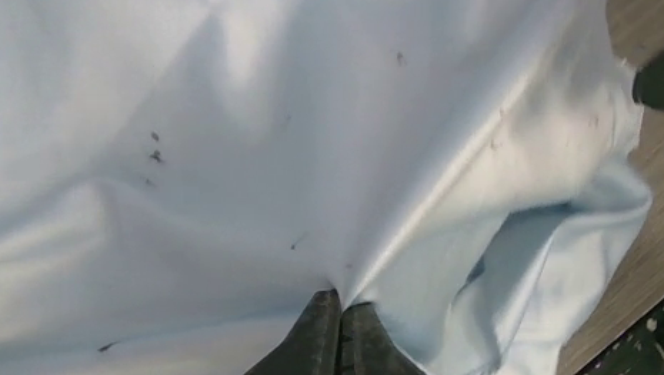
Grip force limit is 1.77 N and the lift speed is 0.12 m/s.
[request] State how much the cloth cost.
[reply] Can't tell from the photo
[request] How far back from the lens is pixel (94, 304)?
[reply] About 0.261 metres.
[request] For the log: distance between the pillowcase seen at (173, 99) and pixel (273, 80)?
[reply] About 0.045 metres.
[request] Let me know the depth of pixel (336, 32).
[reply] About 0.260 metres.
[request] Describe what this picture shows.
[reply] A dark gripper pinches a pale bluish-white cloth with small dark marks, spread over a brownish surface.
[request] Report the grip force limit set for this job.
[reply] 1.77 N
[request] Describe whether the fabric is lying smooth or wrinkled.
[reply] Wrinkled and bunched up
